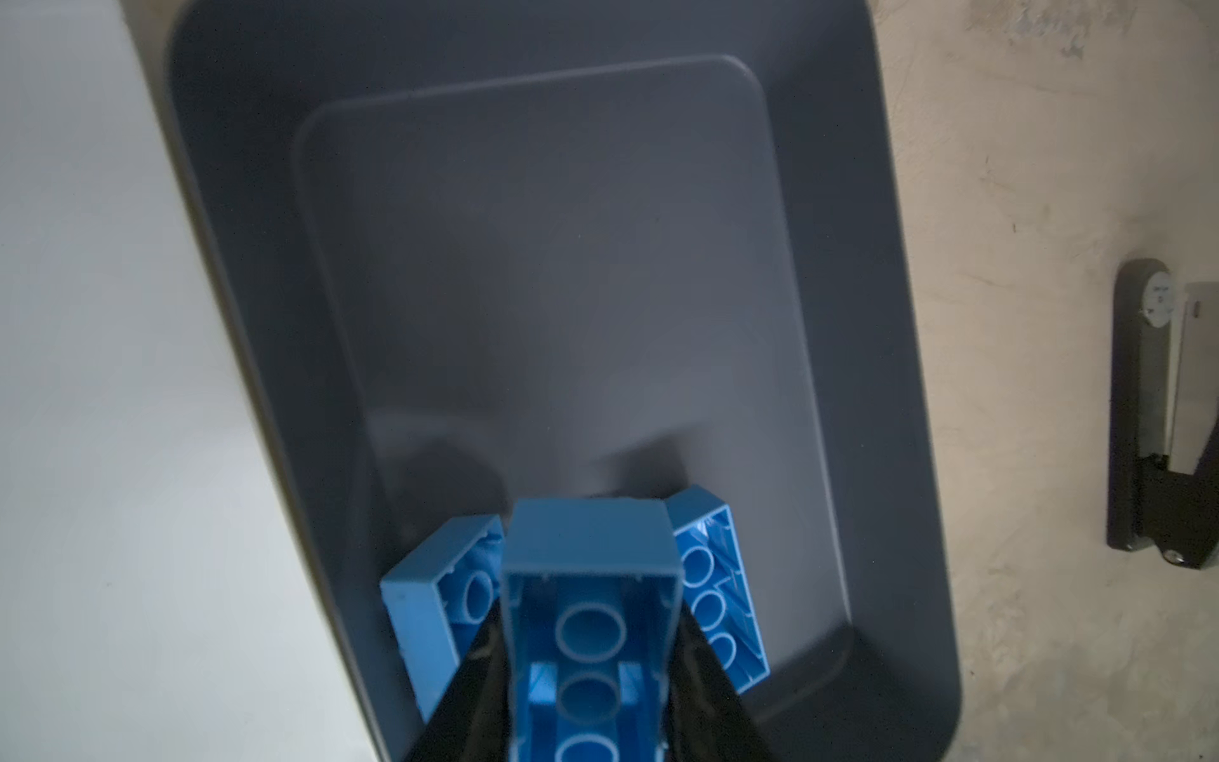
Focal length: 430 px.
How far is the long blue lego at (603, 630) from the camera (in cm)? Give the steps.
True size ≈ 3.0 cm
Edges: (503, 630), (677, 630)
Size in the image = 677 - 503 = 174 px
Depth = focal length · true size / size in the image = 430 · 3.0 / 174 = 7.4 cm
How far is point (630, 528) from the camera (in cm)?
7.9
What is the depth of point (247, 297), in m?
0.094
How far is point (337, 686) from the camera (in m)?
0.136
